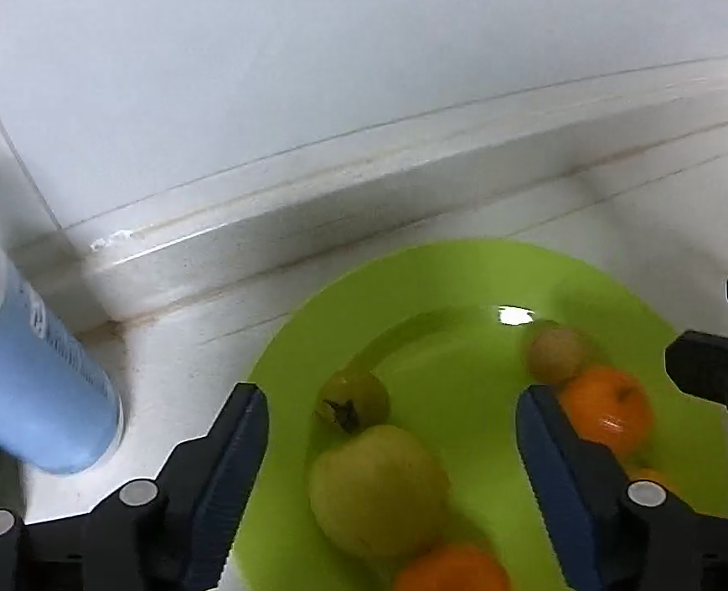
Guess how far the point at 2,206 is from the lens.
18.7 centimeters.

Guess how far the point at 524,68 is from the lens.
24.8 centimeters.

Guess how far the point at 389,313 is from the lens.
23.9 centimeters.

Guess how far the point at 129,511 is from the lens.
7.4 centimeters.

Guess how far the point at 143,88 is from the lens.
17.9 centimeters.

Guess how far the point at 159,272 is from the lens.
24.2 centimeters.

